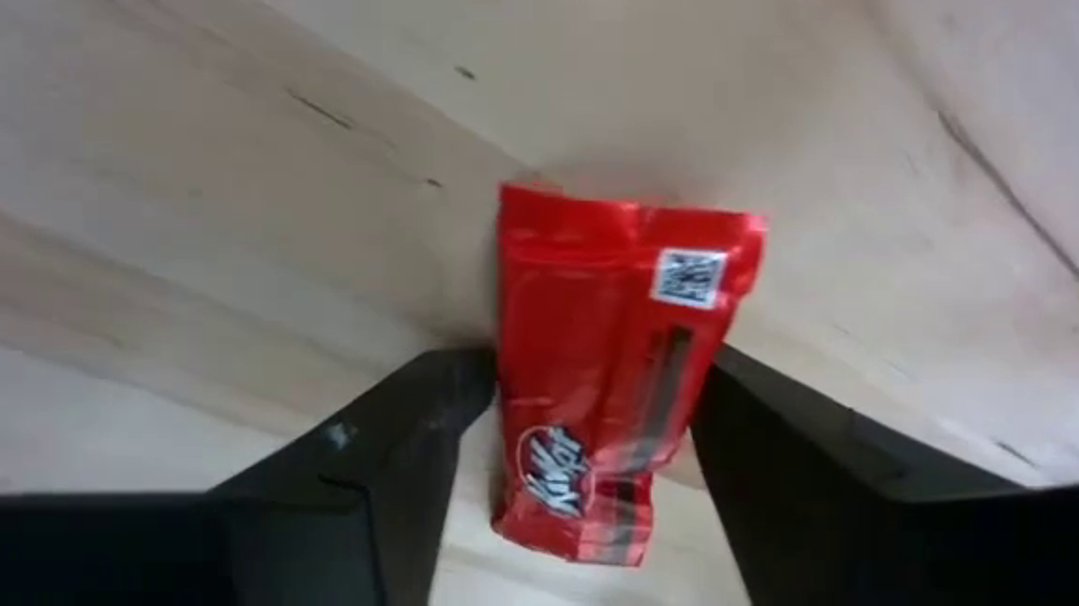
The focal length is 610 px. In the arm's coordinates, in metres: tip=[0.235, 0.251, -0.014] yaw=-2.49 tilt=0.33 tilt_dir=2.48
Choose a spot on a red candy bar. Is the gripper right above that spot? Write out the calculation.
Red candy bar: at (614, 393)
Spot straight below the gripper: (588, 370)
Offset right in the picture ≈ 0.000 m
Offset up in the picture ≈ 0.012 m (measured parallel to the ground, though from here the point appears below the landing spot)
Picture right, in the arm's axes = (cos(yaw), sin(yaw)) = (cos(-2.49), sin(-2.49)) = (-0.795, -0.606)
Picture up, in the arm's axes = (-sin(yaw), cos(yaw)) = (0.606, -0.795)
Move = offset right × picture right + offset up × picture up = 0.000 × (-0.795, -0.606) + 0.012 × (0.606, -0.795) = (0.007, -0.010) m
Goal = tip + move = (0.235, 0.251) + (0.007, -0.010) = (0.242, 0.241) m
Distance to move = √(0.007² + (-0.010)²) = 0.012 m
Lined up (within 0.02 m)? 0.012 < 0.02, so yes
